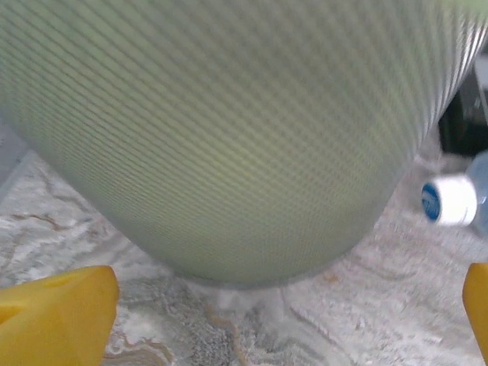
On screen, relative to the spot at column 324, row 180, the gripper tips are lower.
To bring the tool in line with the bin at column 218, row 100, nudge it left.
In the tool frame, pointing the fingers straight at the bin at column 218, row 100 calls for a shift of 1.7cm left and 4.8cm up.
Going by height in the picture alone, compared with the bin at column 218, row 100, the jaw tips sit lower.
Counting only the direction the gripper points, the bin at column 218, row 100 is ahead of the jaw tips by 1.0cm.
